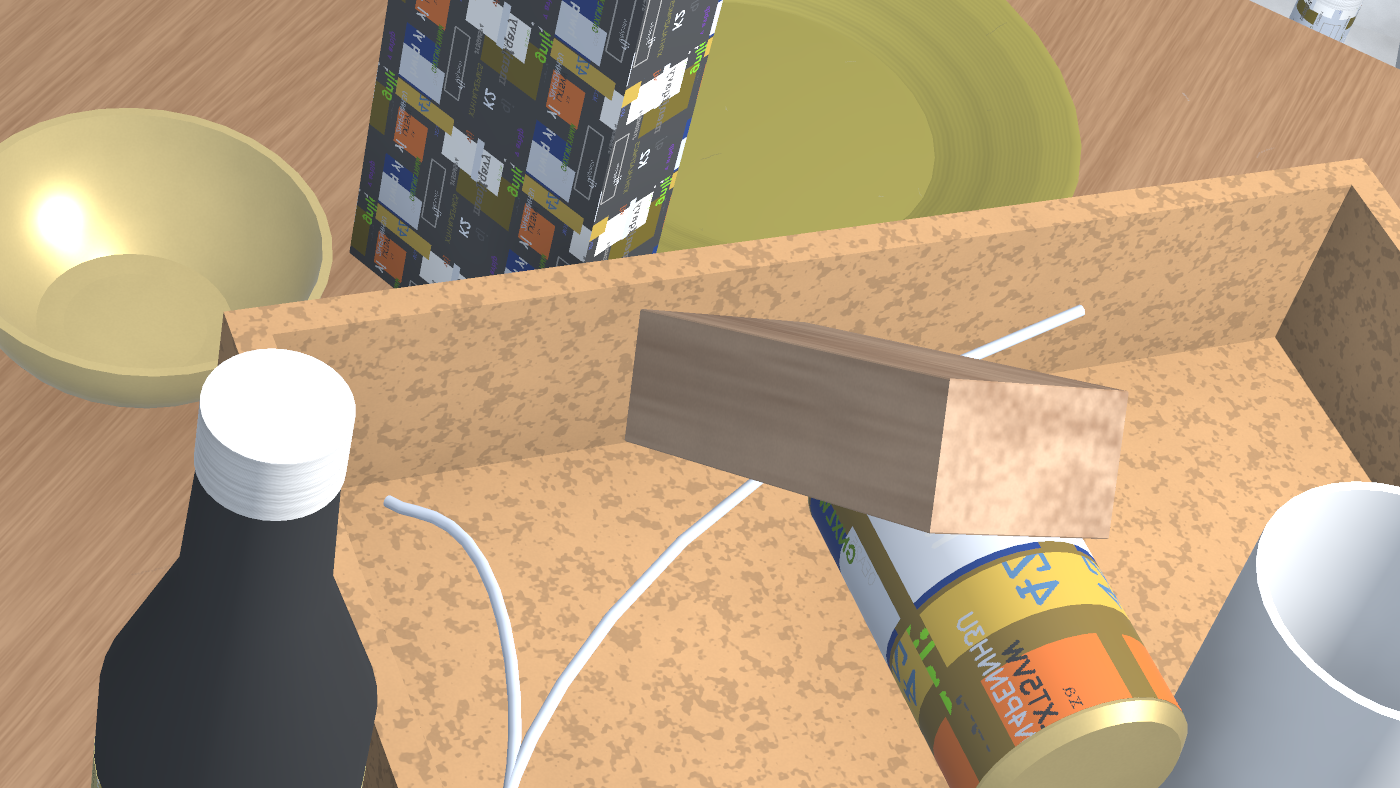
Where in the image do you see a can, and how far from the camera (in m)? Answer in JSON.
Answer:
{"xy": [1009, 655], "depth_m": 0.759}

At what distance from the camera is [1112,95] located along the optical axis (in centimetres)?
103.7

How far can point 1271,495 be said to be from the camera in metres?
0.909

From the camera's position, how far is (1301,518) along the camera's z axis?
0.789 meters

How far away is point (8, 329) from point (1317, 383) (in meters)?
0.427

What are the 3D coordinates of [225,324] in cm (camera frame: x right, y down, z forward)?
(-13.0, -1.9, 77.3)

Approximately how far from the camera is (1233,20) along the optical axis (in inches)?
42.63

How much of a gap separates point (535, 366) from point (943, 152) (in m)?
0.225

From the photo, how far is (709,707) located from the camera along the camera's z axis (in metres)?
0.806

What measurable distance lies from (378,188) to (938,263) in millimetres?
175

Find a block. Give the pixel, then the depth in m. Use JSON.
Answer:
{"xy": [880, 425], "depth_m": 0.688}

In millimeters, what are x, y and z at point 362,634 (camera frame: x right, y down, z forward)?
(-85, 60, 708)

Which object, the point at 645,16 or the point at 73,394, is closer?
the point at 645,16

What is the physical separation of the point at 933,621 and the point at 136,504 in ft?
0.766

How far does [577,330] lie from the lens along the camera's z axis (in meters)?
0.818

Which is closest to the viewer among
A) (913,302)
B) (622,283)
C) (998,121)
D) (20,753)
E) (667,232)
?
(20,753)

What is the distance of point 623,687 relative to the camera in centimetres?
80.4

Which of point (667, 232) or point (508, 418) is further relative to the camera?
point (667, 232)

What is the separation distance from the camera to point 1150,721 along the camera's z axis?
0.754 metres
